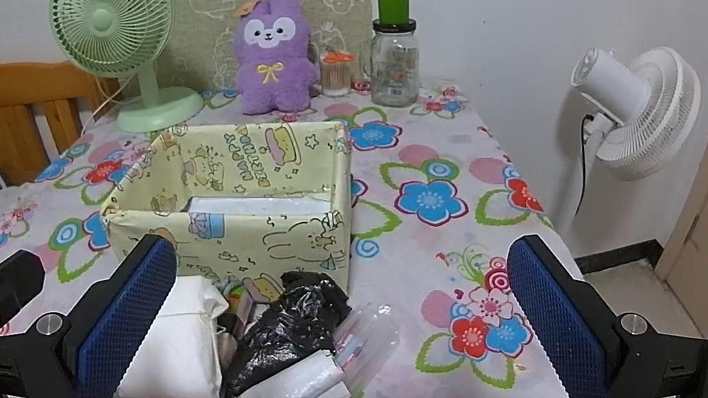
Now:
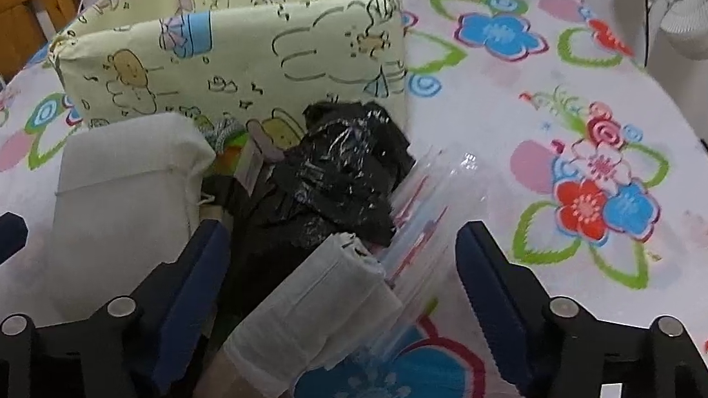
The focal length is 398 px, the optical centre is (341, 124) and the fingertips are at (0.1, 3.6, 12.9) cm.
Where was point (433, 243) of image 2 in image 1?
[359, 359]
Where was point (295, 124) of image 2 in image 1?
[275, 283]
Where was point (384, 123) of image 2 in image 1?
[331, 288]
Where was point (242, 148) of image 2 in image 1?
[240, 296]
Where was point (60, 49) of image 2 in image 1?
[112, 216]
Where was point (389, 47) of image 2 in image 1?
[335, 243]
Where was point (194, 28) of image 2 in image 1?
[213, 224]
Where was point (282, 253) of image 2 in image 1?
[268, 362]
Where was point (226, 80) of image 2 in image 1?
[231, 254]
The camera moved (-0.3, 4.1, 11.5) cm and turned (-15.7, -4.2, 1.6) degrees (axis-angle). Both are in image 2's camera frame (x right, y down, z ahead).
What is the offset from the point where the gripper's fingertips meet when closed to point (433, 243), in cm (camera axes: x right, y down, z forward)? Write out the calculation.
In image 1: (359, 359)
Lens distortion: noticeable, but triangulation still works here
Without the rotation = (359, 359) rotated by (15.7, 4.2, -1.6) degrees = (389, 230)
Parallax in x = 389 − 433 = -44 px
Pixels from centre = 389 − 341 = 48 px
Depth = (focal length × move right − pixels from centre × move ahead) / parallax = (398 × (-0.3) − 48 × 11.5) / (-44) = (-119.4 − 552) / (-44) = -671.4 / (-44) = 15.3 cm
Right of the camera ≈ 3.7 cm
Down from the camera ≈ 4.8 cm
Offset = (right, down, depth) − fingertips = (3.7, 4.8, 15.3) − (0.1, 3.6, 12.9) = (3.6, 1.2, 2.4) cm
Between the fingers? no
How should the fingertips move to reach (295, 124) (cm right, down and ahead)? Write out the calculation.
In image 1: (275, 283)
Lens distortion: too large to triangulate
Depth by eye ≈ 20.6 cm
Right of the camera = (x − centre x) × depth / focal length = (295 − 341) × 20.6 / 398 = -2.4 cm
Down from the camera = (y − centre y) × depth / focal length = (124 − 124) × 20.6 / 398 = 0.0 cm
Offset = (right, down, depth) − fingertips = (-2.4, 0.0, 20.6) − (0.1, 3.6, 12.9) = (-2.5, -3.6, 7.7) cm
Between the fingers? no
